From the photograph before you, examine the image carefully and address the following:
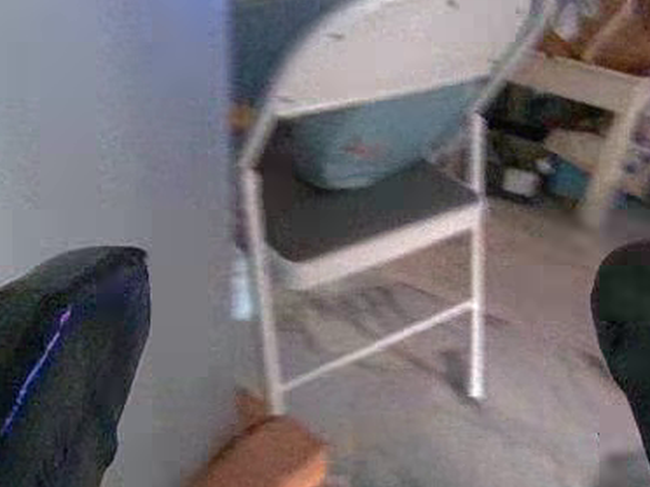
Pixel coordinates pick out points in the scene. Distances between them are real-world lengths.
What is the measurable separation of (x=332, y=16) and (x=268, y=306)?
1.223 feet

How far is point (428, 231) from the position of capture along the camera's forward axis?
3.245 feet

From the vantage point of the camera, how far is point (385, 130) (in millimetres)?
941

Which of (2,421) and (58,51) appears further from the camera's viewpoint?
(58,51)

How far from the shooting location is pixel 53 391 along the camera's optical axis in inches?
2.73

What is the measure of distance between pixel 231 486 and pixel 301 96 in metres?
0.457

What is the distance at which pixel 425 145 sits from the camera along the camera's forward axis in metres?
1.040

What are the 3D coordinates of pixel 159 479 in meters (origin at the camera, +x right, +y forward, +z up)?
(-0.175, 0.755, -0.250)

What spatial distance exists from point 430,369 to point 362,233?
437 mm

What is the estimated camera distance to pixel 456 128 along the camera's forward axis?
3.423ft

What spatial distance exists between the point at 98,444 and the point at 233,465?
2.673 ft

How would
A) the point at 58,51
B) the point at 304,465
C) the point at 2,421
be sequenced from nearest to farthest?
the point at 2,421, the point at 58,51, the point at 304,465

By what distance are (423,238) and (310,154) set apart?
201mm

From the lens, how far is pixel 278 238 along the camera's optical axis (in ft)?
2.983

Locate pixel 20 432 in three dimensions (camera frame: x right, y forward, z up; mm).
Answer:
(-27, 63, -17)

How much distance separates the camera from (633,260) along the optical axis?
0.095m

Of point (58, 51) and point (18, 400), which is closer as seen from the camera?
point (18, 400)

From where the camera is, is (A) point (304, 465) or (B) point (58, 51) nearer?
(B) point (58, 51)

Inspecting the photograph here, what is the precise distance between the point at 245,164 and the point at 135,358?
732mm

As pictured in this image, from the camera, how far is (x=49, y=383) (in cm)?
6.9

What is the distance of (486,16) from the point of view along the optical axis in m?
0.844

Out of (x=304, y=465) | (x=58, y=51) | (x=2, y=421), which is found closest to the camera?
(x=2, y=421)

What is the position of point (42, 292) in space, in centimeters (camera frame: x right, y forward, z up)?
(-3.1, 7.7, -0.5)
